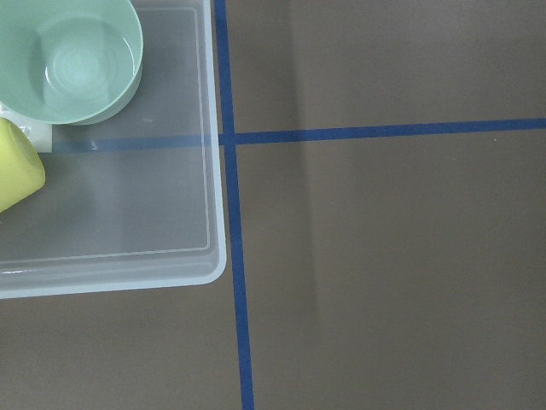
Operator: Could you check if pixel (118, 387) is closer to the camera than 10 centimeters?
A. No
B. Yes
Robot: A. No
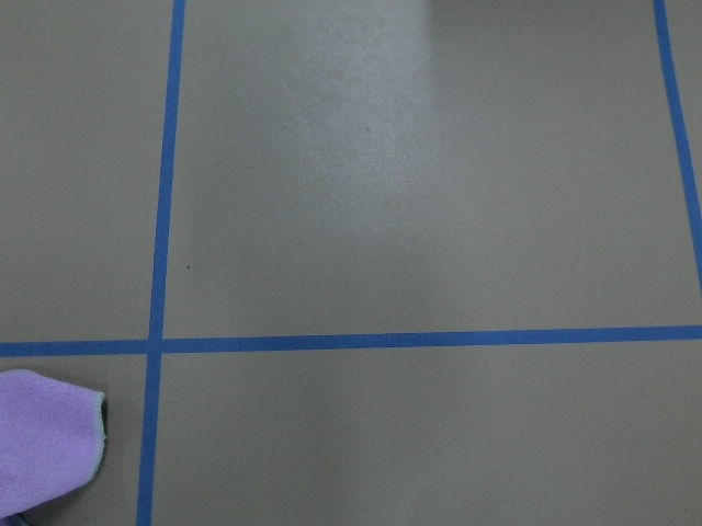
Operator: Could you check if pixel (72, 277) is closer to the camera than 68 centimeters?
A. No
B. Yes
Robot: B. Yes
